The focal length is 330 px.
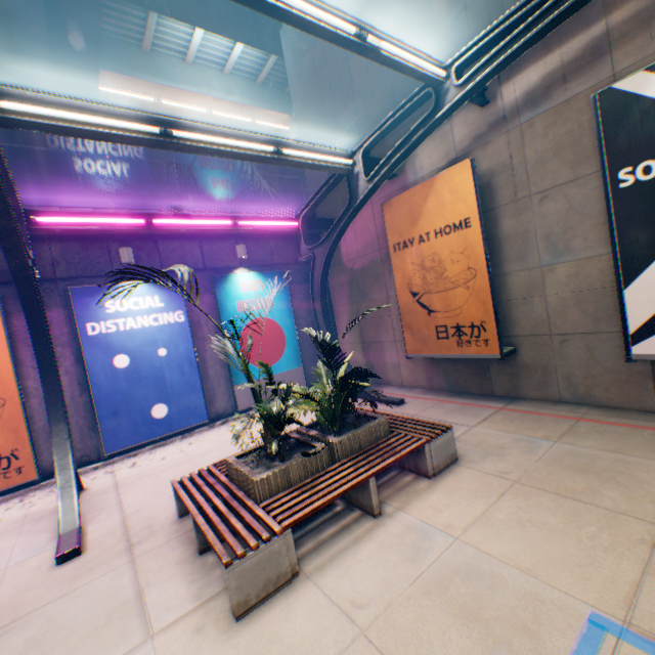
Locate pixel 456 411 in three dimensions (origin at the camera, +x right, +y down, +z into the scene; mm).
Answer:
(3048, 1988, 7711)

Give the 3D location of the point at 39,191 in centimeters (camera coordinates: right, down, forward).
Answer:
(-706, -332, 802)

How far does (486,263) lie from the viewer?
23.4 feet

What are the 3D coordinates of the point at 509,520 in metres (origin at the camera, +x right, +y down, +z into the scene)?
(2.19, 2.33, 3.95)

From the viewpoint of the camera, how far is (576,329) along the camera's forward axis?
6.71 metres

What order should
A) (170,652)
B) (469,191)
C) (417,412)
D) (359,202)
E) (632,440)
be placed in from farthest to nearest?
1. (359,202)
2. (417,412)
3. (469,191)
4. (632,440)
5. (170,652)

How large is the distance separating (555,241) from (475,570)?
6320mm

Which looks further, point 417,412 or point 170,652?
point 417,412

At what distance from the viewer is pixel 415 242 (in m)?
8.44

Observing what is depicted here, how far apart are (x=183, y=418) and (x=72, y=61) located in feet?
42.6

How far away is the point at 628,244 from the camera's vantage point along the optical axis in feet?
17.2

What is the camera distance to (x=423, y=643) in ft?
8.96

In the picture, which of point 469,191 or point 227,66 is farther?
point 227,66

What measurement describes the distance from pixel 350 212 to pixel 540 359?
19.6 ft

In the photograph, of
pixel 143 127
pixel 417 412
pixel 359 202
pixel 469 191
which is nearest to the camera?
pixel 143 127

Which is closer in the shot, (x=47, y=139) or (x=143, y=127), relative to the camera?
(x=143, y=127)

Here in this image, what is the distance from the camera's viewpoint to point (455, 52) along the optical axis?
7.66m

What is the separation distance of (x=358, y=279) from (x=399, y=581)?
9.29 metres

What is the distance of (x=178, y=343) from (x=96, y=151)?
26278 millimetres

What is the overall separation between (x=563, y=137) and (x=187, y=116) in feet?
56.0

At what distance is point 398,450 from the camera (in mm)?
4961

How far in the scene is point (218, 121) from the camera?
1747 centimetres

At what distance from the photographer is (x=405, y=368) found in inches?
416
